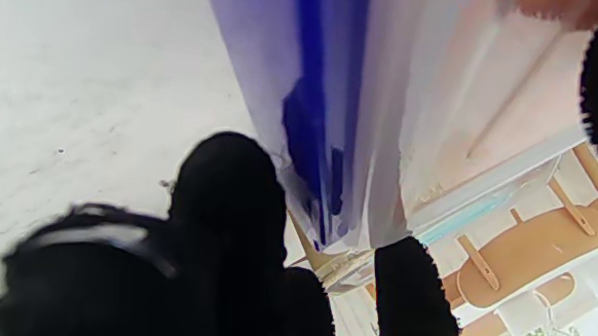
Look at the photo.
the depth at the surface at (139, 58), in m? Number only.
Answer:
0.16
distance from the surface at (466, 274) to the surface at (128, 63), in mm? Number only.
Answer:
474
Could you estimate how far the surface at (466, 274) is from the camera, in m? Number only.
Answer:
0.56
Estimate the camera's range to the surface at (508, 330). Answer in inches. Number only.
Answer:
21
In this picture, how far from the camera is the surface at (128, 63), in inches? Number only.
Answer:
6
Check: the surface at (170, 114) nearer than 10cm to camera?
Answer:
no
